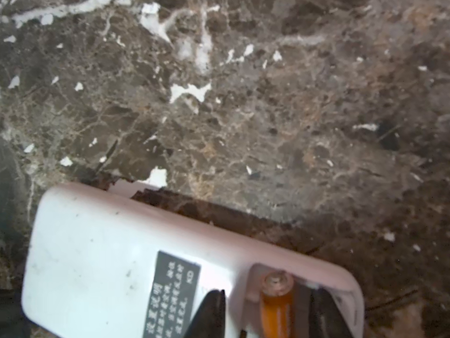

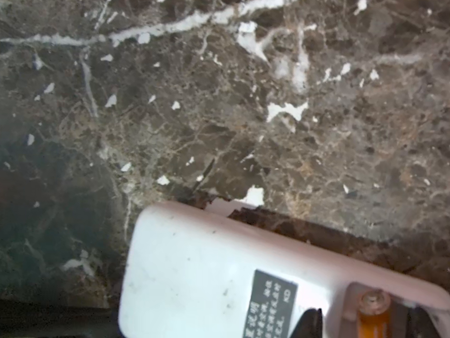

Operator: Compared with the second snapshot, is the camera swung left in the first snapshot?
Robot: No.
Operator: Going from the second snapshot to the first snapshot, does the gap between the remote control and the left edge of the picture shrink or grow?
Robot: Shrink.
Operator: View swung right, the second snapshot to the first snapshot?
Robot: Yes.
